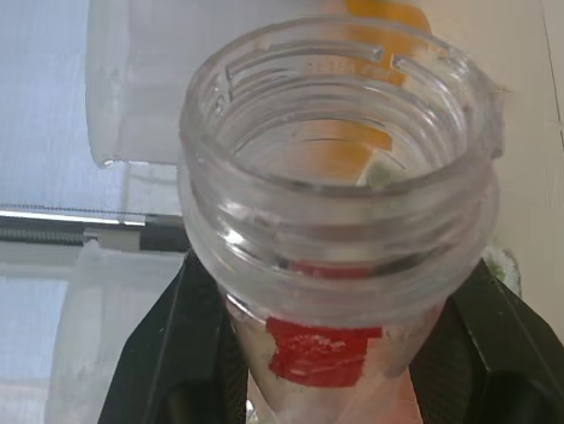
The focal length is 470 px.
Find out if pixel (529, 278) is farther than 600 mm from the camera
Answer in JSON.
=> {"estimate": false}
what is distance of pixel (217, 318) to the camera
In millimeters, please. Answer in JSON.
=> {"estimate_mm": 63}
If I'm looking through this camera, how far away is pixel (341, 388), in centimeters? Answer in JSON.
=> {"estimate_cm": 7}
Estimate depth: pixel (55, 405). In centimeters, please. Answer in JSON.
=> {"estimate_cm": 32}
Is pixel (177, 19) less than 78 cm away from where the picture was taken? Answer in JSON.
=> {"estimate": true}
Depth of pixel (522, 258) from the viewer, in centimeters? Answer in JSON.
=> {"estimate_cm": 26}
